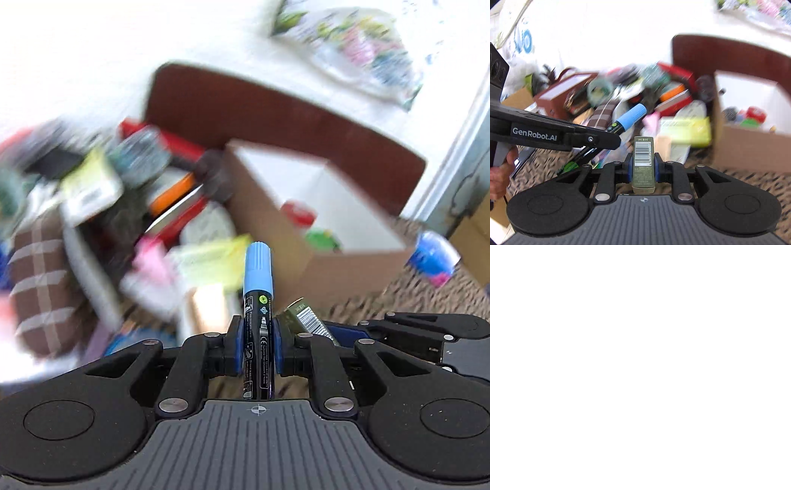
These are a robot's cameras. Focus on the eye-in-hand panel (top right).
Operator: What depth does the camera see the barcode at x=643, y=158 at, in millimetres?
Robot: Approx. 121 mm
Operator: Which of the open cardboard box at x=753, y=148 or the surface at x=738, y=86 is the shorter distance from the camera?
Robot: The open cardboard box at x=753, y=148
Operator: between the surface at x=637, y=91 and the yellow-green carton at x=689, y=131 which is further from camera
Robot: The surface at x=637, y=91
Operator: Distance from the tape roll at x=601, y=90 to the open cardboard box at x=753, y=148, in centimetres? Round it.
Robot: Approx. 50 cm
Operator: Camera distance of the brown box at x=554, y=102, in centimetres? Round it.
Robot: Approx. 44 cm
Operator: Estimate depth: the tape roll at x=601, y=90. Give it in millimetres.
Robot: Approx. 501 mm
